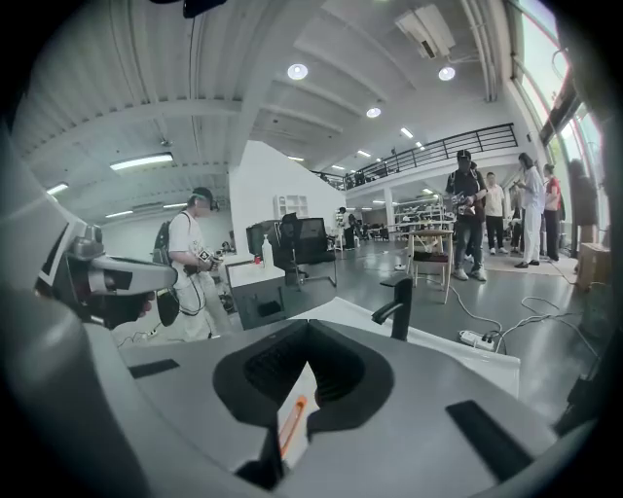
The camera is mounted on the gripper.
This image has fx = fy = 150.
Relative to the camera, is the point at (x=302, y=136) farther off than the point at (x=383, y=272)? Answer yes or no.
Yes.
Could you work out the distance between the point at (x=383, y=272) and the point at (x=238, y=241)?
About 2.79 metres.
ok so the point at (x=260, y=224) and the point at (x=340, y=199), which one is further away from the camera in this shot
The point at (x=340, y=199).
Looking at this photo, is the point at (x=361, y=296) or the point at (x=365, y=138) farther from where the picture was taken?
The point at (x=365, y=138).
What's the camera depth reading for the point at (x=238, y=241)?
About 2.87 metres.
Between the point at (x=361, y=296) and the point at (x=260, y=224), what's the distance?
About 2.03 metres.
